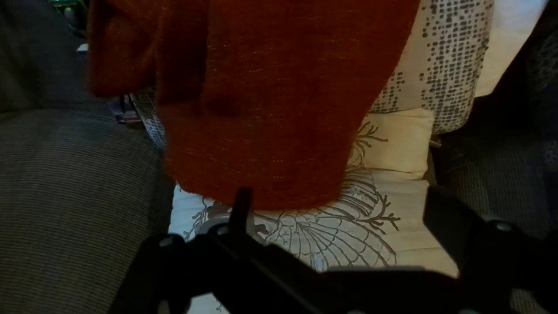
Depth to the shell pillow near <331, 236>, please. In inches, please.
Approximately 16.1 in
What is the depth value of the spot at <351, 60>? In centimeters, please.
Approximately 38.8 cm
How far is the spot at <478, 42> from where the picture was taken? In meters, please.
Approximately 0.434 m
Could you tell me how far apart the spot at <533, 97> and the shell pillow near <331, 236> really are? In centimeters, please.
Approximately 42.5 cm
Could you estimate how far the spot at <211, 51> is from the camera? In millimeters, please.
Approximately 383 mm
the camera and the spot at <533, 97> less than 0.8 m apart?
Yes
